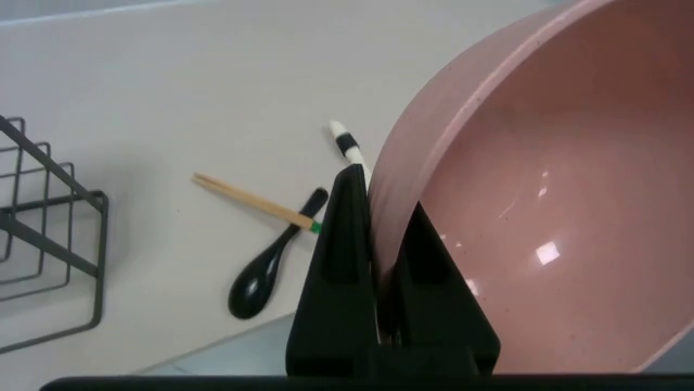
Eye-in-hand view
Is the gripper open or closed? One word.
Closed
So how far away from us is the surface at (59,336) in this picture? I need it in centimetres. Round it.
~32 cm.
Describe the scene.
A black gripper holds the rim of a shiny pink dish above a white surface. A black spoon, a pair of light wooden chopsticks and a white item with a black band lie on the surface. Part of a black wire rack shows at the left.
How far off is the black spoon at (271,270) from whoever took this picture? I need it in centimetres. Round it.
~35 cm.
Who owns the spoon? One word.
Unknown
